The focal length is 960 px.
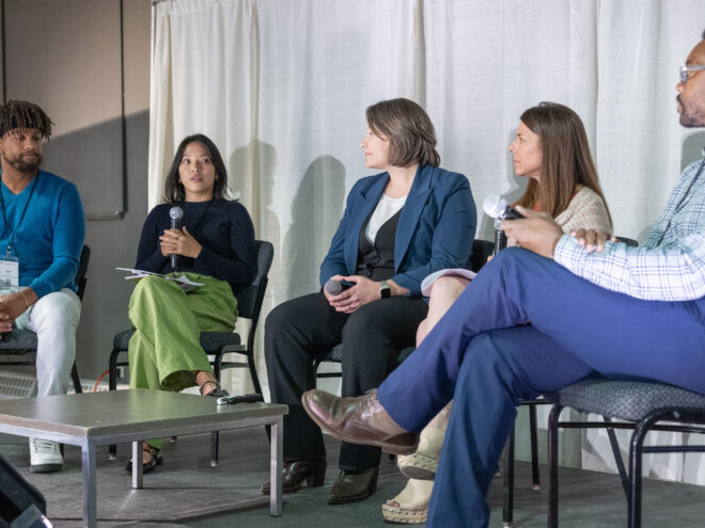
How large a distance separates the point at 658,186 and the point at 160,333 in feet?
5.55

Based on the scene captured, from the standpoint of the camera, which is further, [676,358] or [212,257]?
[212,257]

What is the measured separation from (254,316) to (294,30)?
4.83 ft

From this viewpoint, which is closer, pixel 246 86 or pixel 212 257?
pixel 212 257

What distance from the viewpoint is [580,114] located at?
3.24 metres

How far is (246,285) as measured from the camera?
3.57 m

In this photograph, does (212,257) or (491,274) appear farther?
(212,257)

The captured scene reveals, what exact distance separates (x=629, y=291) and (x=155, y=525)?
1.41 m

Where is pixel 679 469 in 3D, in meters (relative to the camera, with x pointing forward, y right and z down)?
(3.11, 1.07, 0.67)

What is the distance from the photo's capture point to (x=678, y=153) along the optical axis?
3080 millimetres

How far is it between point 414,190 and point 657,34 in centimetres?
95

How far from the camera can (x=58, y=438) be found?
218cm

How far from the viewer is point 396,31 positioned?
3.84 meters

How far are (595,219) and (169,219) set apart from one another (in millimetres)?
1754

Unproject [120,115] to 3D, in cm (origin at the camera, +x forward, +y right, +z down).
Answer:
(495, -120, -77)

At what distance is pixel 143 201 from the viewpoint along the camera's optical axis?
4.88 metres

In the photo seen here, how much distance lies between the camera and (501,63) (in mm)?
3542

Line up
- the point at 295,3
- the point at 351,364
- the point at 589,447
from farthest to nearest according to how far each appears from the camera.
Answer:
the point at 295,3 > the point at 589,447 > the point at 351,364

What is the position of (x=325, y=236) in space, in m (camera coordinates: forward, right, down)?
(4.18, -0.12, -0.12)

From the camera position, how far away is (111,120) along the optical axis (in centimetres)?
497

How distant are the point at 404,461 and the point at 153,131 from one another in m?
2.84

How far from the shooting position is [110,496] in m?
2.83

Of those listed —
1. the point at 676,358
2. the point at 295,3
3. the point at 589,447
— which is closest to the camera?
the point at 676,358
